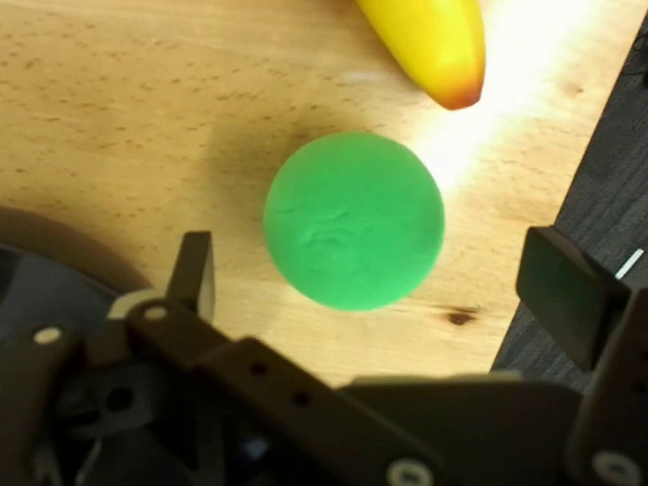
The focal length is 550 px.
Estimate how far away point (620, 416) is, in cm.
7.8
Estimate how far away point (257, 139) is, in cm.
20.4
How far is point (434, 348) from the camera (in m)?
0.26
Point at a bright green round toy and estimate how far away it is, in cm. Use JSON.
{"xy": [354, 205], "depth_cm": 16.4}
